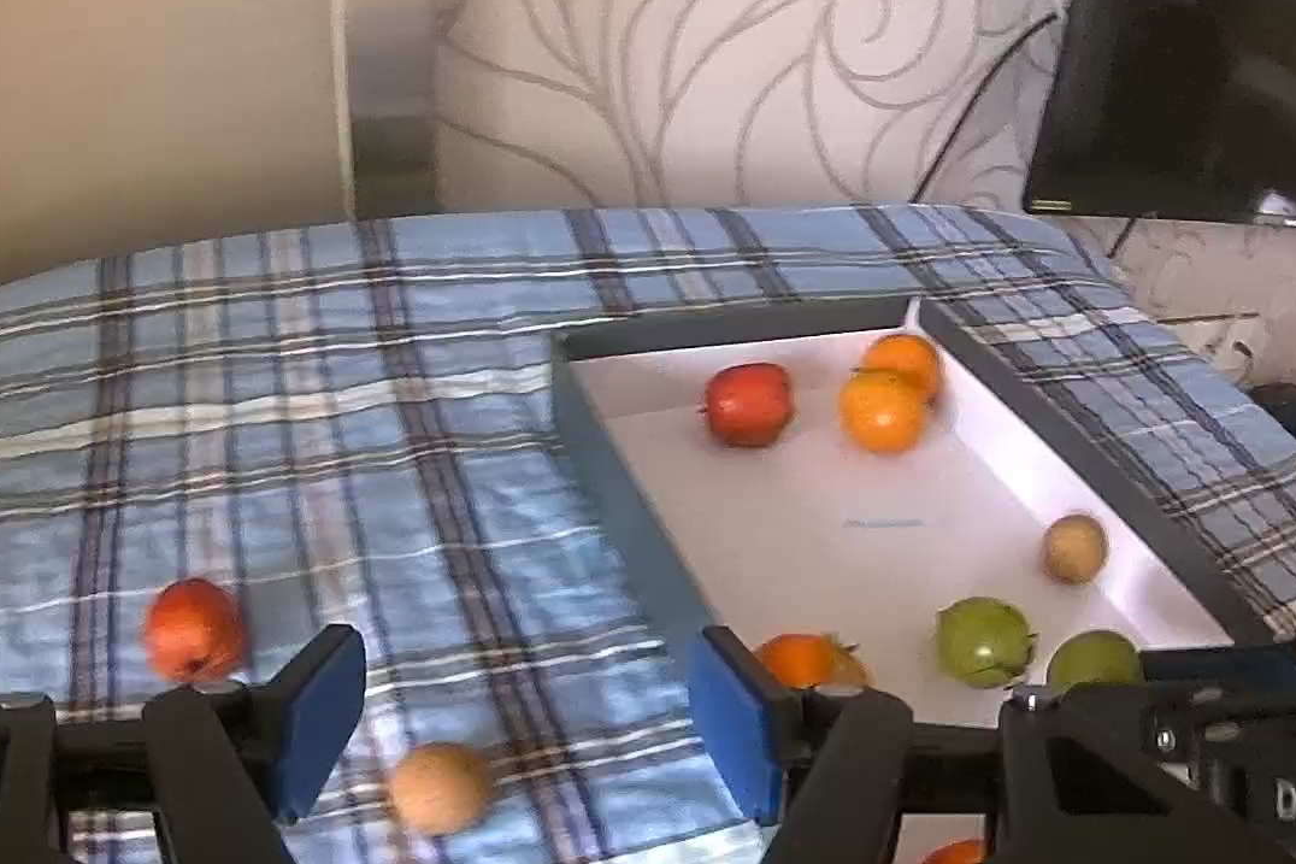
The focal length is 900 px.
Question: Claim one: the red fruit @ x=748, y=400 sits left of the green fruit @ x=983, y=634. Claim two: the red fruit @ x=748, y=400 sits right of the green fruit @ x=983, y=634. Which claim is true, the second claim or the first claim?
[a] the first claim
[b] the second claim
Answer: a

Question: With x growing to the right, is centre_x minus the big orange @ x=882, y=411's x less than zero?
[a] no
[b] yes
Answer: b

Question: If the camera pans steadily, which direction, left or right, keeps the big orange @ x=882, y=411 in view the longest?
[a] left
[b] right
Answer: b

Question: Name the side of the red fruit @ x=748, y=400 where the green fruit @ x=983, y=634 is, left or right.
[a] right
[b] left
Answer: a

